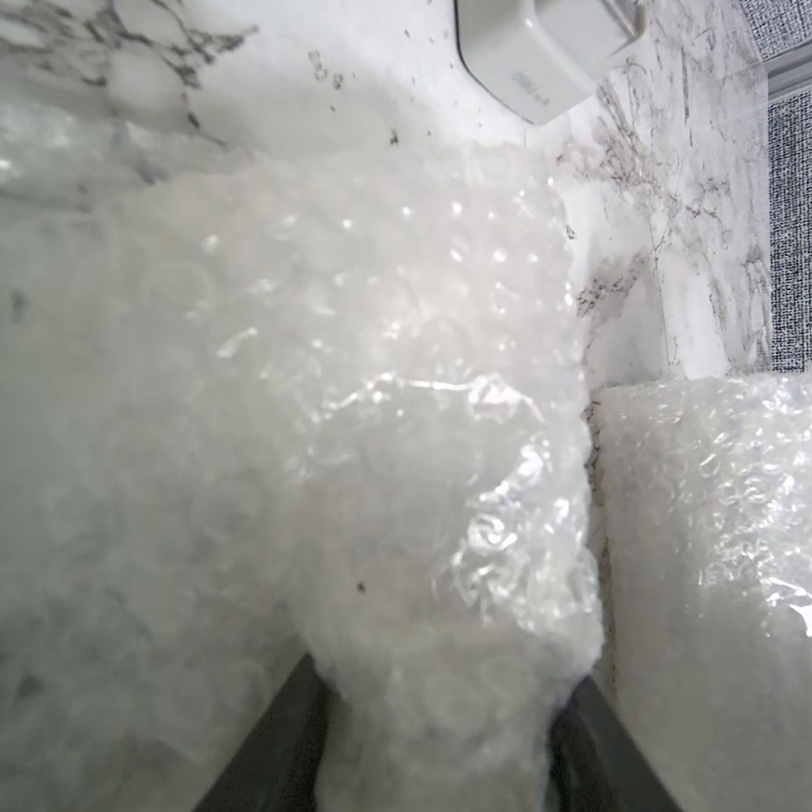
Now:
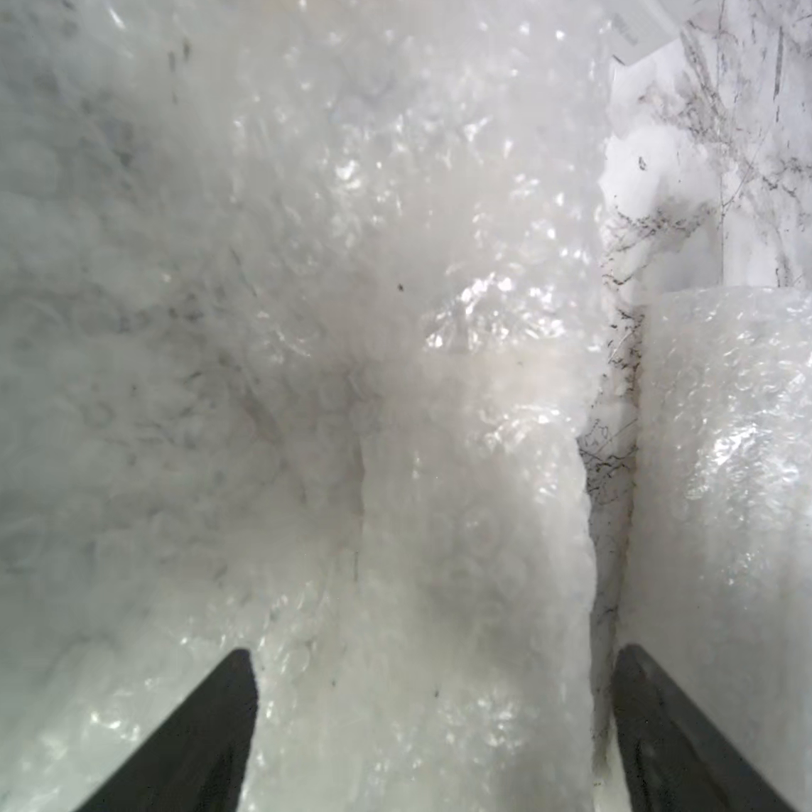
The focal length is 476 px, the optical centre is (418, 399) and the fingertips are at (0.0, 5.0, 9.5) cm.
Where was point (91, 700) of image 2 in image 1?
out of view
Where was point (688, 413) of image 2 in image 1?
[669, 534]
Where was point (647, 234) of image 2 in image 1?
[586, 309]
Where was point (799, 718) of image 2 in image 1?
out of view
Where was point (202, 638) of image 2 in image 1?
out of view
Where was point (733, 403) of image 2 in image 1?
[719, 520]
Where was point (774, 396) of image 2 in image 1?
[764, 506]
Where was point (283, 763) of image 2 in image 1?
out of view
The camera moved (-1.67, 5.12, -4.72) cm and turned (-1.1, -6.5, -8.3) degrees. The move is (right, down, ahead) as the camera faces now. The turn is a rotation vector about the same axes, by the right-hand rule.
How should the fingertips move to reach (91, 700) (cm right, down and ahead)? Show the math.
Match in image 1: out of view, so can't triangulate
Depth by eye ≈ 10.8 cm
Right of the camera ≈ -7.5 cm
Down from the camera ≈ 6.4 cm
From the fingertips = (right, down, depth) − fingertips = (-7.5, 6.4, 10.8) − (0.0, 5.0, 9.5) = (-7.5, 1.4, 1.3) cm
Is that point where the fingertips would close? no
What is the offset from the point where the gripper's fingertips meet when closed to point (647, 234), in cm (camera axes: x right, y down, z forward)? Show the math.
Match in image 1: (586, 309)
Lens distortion: small
Corrected for the turn = (586, 309) rotated by (1.1, 6.5, 8.3) degrees = (663, 325)
Parallax in y = 325 − 234 = 91 px
Pixels from centre = 325 − 399 = -74 px
Depth = (focal length × move down − pixels from centre × move ahead) / parallax = (476 × 5.12 − (-74) × (-4.72)) / 91 = (2437.12 − 349.28) / 91 = 2087.84 / 91 = 22.9 cm
Right of the camera ≈ 11.0 cm
Down from the camera ≈ -7.5 cm
From the fingertips = (right, down, depth) − fingertips = (11.0, -7.5, 22.9) − (0.0, 5.0, 9.5) = (11.0, -12.5, 13.4) cm
Is that point where the fingertips would close? no
